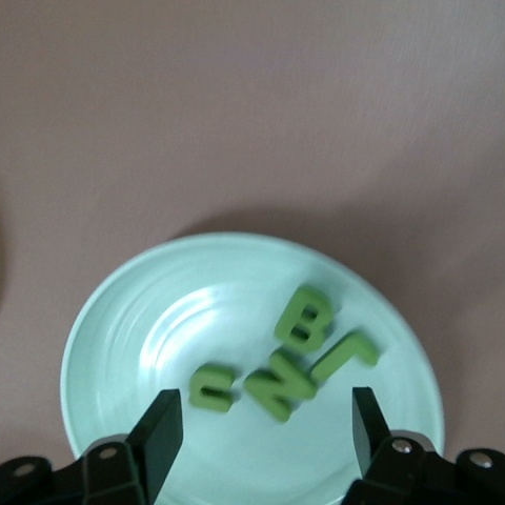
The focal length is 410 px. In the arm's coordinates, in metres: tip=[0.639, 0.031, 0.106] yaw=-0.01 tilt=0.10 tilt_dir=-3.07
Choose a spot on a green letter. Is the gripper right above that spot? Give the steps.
Green letter: pixel (304, 321)
Where the gripper would land: (286, 344)
Gap right in the image: about 0.012 m
Gap up in the image: about 0.017 m
Image right, in the arm's axes = (cos(yaw), sin(yaw)) = (cos(-0.01), sin(-0.01)) = (1.000, -0.010)
Image up, in the arm's axes = (-sin(yaw), cos(yaw)) = (0.010, 1.000)
Move = gap right * image right + gap up * image up = 0.012 * (1.000, -0.010) + 0.017 * (0.010, 1.000) = (0.012, 0.017) m
Target = tip + move = (0.639, 0.031) + (0.012, 0.017) = (0.651, 0.048) m
Distance to move = sqrt(0.012^2 + 0.017^2) = 0.021 m
Lined up (within 0.02 m)? 0.021 >= 0.02, so no
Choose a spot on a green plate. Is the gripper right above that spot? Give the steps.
Green plate: pixel (229, 279)
Where the gripper would land: (286, 344)
Gap right in the image: about -0.029 m
Gap up in the image: about 0.039 m
Image right, in the arm's axes = (cos(yaw), sin(yaw)) = (cos(-0.01), sin(-0.01)) = (1.000, -0.010)
Image up, in the arm's axes = (-sin(yaw), cos(yaw)) = (0.010, 1.000)
Move = gap right * image right + gap up * image up = -0.029 * (1.000, -0.010) + 0.039 * (0.010, 1.000) = (-0.029, 0.039) m
Target = tip + move = (0.639, 0.031) + (-0.029, 0.039) = (0.610, 0.070) m
Distance to move = sqrt((-0.029)^2 + 0.039^2) = 0.049 m
Lined up (within 0.02 m)? 0.049 >= 0.02, so no
